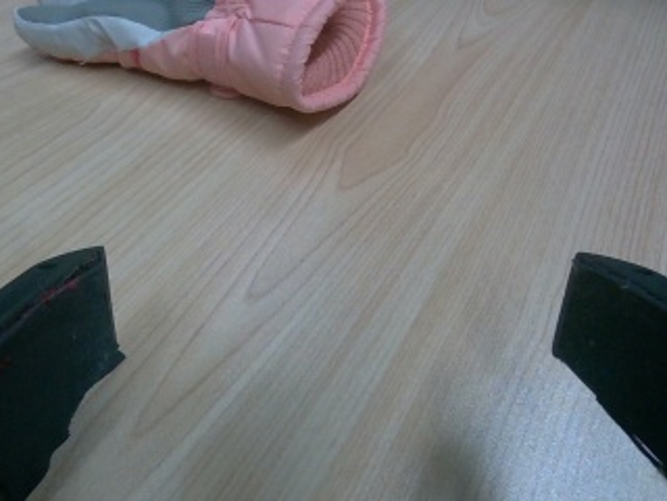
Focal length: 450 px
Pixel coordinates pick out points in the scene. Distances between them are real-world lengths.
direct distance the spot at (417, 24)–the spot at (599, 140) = 0.13 metres.
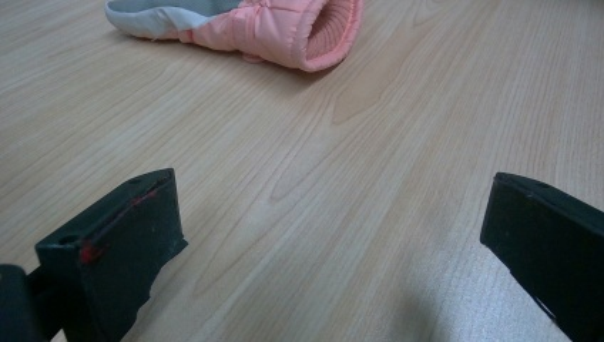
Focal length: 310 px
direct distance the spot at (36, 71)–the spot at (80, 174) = 0.13 metres.
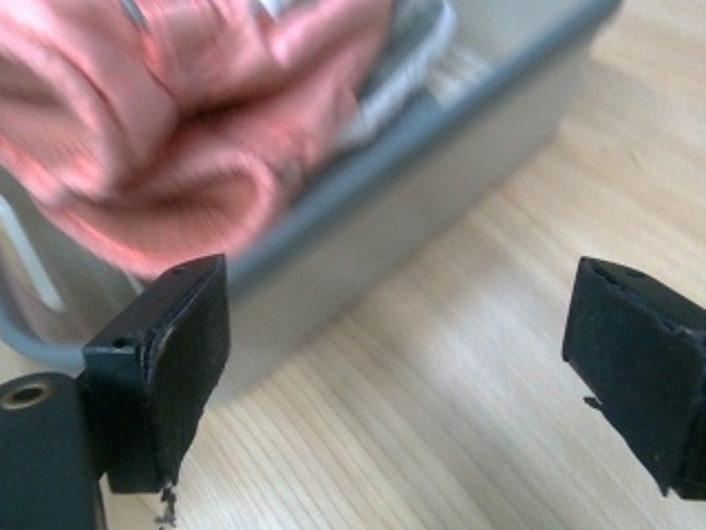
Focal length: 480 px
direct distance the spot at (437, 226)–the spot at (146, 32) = 0.14 metres.
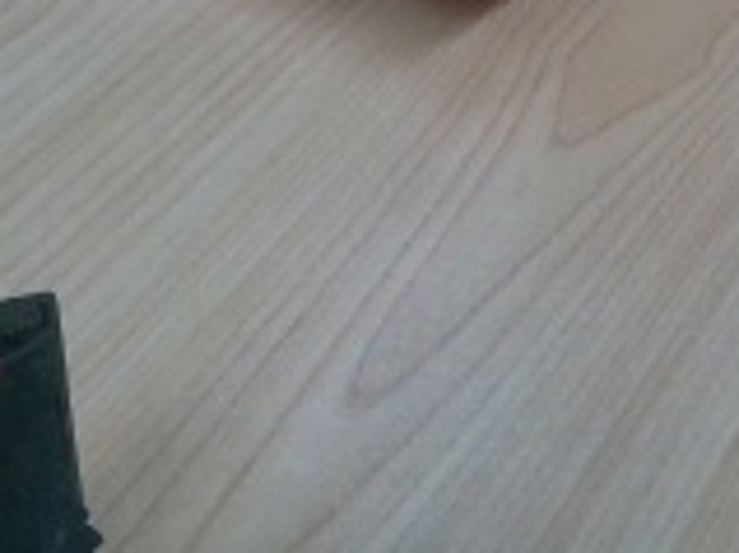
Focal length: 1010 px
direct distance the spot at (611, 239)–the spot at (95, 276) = 0.08 metres.
